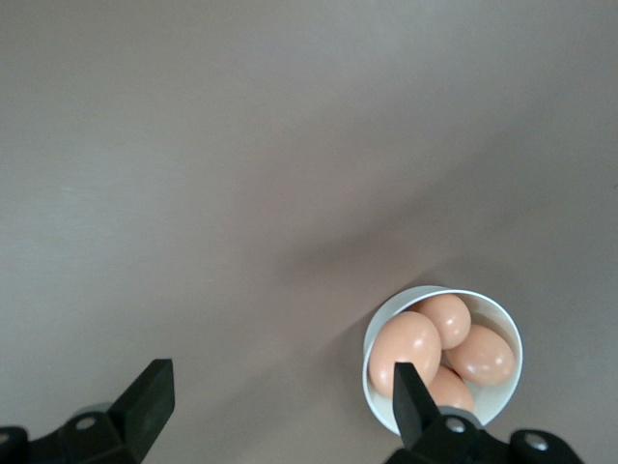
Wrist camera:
Compute the norm of the vector from pixel [409, 449] to pixel [337, 297]. (Unit: m)
0.202 meters.
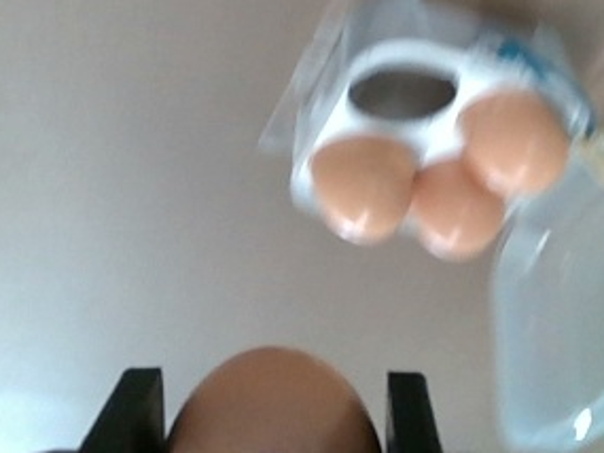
Compute the norm of the vector from pixel [297, 168] to pixel [234, 30]. (Unit: m)
0.062 meters.
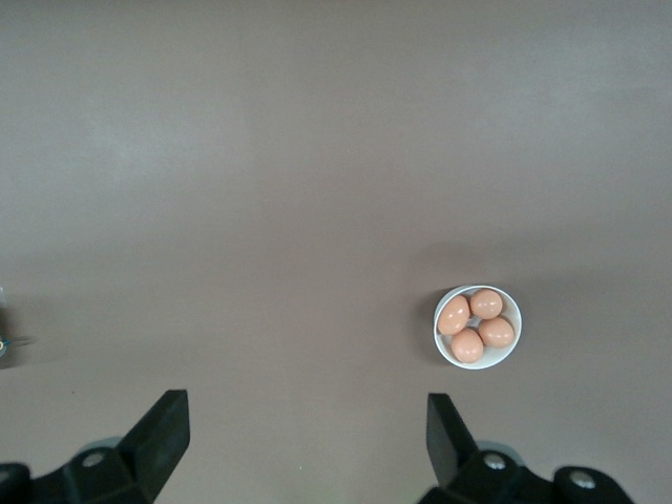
Compute the norm of the vector from pixel [551, 314] to pixel [397, 452]. (Unit: m)
0.312 meters.
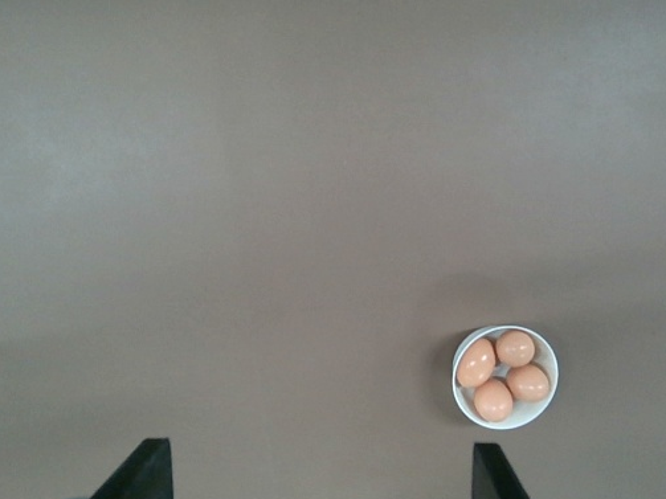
Compute the norm of the vector from pixel [568, 339] to pixel [555, 412]. (Unit: m)
0.092 meters.
